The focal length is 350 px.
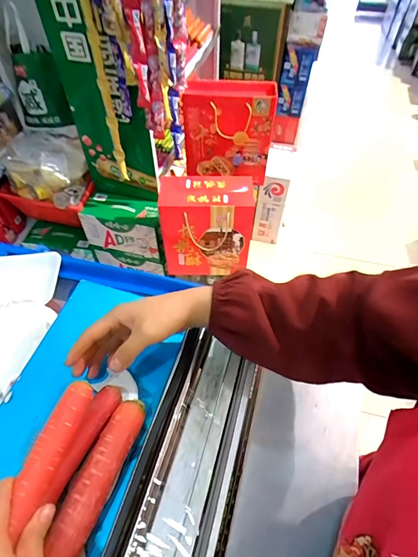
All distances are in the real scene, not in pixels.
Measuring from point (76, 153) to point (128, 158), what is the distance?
0.241 metres

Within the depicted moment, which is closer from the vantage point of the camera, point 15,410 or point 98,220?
point 15,410

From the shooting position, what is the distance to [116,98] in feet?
3.599

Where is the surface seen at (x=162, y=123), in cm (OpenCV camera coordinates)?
(-14.4, -47.8, 106.9)

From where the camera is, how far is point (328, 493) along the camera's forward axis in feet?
1.411

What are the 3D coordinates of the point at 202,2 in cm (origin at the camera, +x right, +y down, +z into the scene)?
(-2.9, -128.9, 162.1)

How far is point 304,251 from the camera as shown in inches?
79.63

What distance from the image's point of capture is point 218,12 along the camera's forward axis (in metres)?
1.625

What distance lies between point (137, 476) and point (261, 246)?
163.3cm

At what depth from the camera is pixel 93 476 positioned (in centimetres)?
33.1

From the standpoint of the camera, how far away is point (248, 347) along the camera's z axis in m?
0.401

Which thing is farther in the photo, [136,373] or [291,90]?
[291,90]

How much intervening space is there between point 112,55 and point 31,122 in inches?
23.68

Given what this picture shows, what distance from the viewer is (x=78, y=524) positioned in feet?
1.011

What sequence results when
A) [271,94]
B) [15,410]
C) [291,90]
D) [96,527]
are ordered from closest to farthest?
1. [96,527]
2. [15,410]
3. [271,94]
4. [291,90]

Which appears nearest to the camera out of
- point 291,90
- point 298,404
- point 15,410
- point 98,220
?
point 15,410

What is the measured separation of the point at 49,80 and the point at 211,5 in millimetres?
840

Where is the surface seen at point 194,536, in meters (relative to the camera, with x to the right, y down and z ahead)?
(-0.014, 0.247, 0.333)

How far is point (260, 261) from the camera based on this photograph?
1980 mm

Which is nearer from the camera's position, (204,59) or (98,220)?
(98,220)

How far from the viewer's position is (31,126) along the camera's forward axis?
55.02 inches

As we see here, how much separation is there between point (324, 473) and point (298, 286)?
251 millimetres

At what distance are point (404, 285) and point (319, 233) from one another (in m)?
1.850
